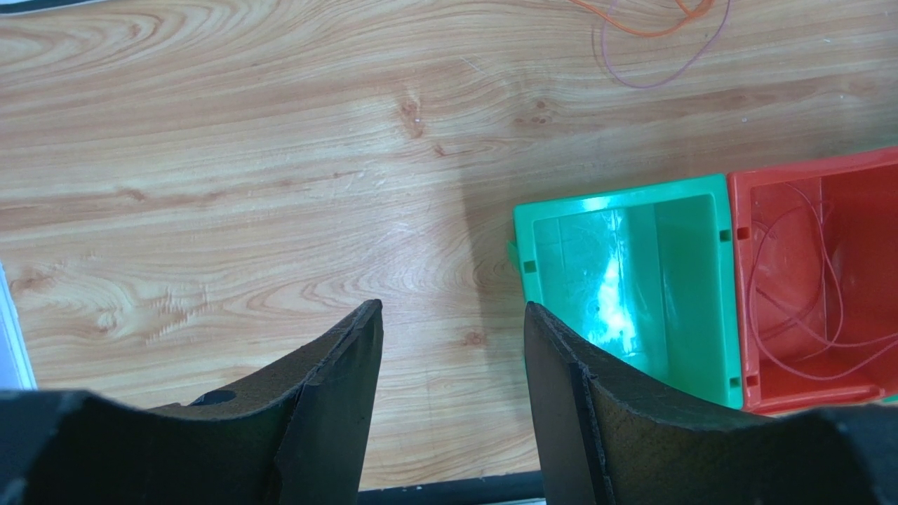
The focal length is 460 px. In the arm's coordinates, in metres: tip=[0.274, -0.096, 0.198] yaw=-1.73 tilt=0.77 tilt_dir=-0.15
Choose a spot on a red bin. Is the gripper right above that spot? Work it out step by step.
Red bin: at (817, 284)
Going straight down, the gripper lands at: (457, 255)
Error right in the picture ≈ 0.269 m
Error up in the picture ≈ -0.018 m
Picture right, in the arm's axes = (cos(yaw), sin(yaw)) = (cos(-1.73), sin(-1.73)) = (-0.159, -0.987)
Picture up, in the arm's axes = (-sin(yaw), cos(yaw)) = (0.987, -0.159)
Move = error right × picture right + error up × picture up = 0.269 × (-0.159, -0.987) + (-0.018) × (0.987, -0.159) = (-0.061, -0.263) m
Target = tip + move = (0.274, -0.096) + (-0.061, -0.263) = (0.213, -0.359) m
Distance to move = √((-0.061)² + (-0.263)²) = 0.270 m
Lined up (within 0.02 m)? 0.270 ≥ 0.02, so no
